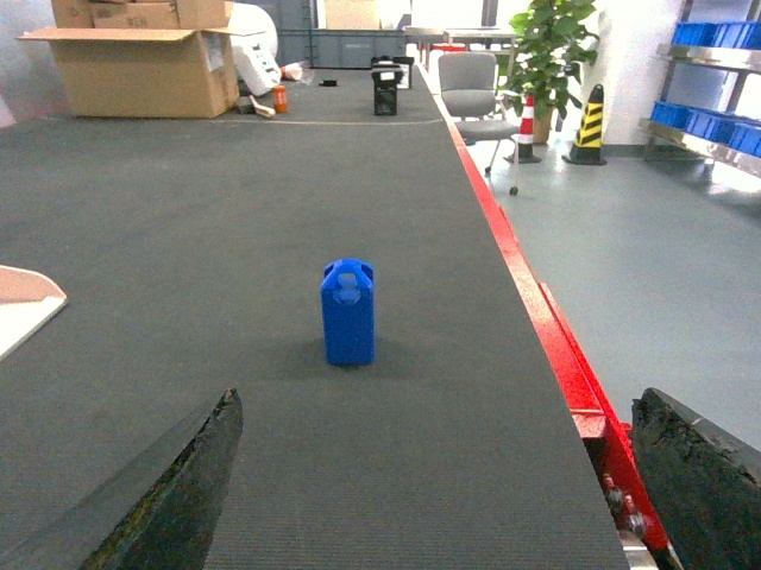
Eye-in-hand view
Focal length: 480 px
The gripper needs to line up with the red edge strip at column 596, row 418; what side-to-side move does that take?
15.8 cm right

How far from the camera would you say the red edge strip at column 596, row 418 is?
about 39.6 cm

